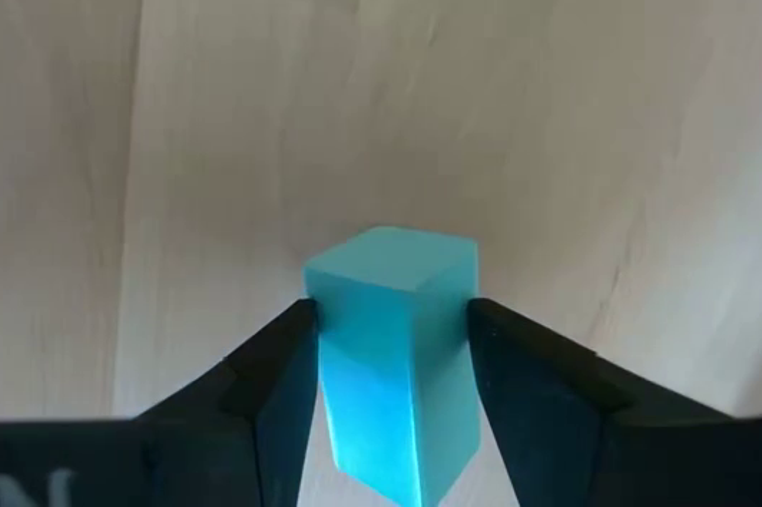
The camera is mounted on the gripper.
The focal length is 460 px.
Camera frame question: should the TCP go up or down to point at the teal block?
[a] down
[b] up
Answer:
b
What depth would a depth sensor at the camera report for the teal block?
[a] 194 mm
[b] 135 mm
[c] 94 mm
Answer:
c
